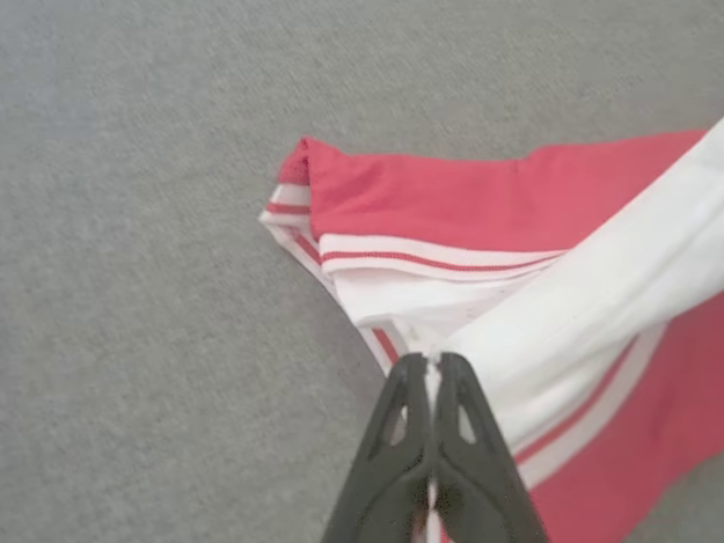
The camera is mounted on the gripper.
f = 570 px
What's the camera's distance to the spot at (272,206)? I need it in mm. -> roughly 223 millimetres
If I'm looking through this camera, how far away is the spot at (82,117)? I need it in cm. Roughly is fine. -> roughly 24 centimetres
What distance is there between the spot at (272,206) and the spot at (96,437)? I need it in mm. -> roughly 99 millimetres
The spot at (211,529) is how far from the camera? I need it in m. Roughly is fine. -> roughly 0.17 metres
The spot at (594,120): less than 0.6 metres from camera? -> yes
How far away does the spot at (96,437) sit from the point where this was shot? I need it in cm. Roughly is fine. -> roughly 18 centimetres
